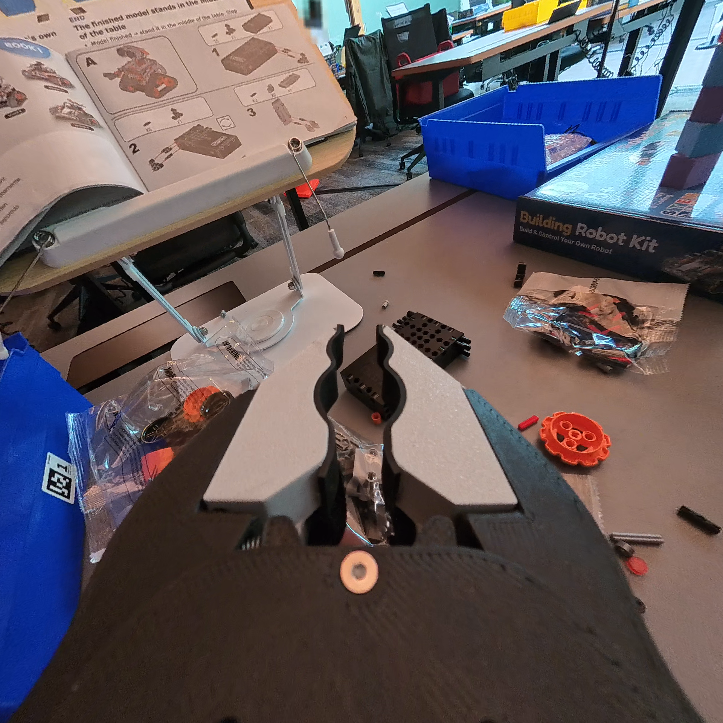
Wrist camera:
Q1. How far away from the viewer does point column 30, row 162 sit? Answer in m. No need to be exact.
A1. 0.19

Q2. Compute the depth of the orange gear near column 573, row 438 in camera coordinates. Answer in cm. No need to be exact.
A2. 20

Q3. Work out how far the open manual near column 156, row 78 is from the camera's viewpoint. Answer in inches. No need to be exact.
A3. 9

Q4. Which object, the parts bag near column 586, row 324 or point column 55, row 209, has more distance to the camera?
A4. parts bag near column 586, row 324

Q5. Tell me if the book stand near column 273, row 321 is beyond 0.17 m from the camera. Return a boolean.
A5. True

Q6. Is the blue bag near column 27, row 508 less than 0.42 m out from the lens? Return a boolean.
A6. True

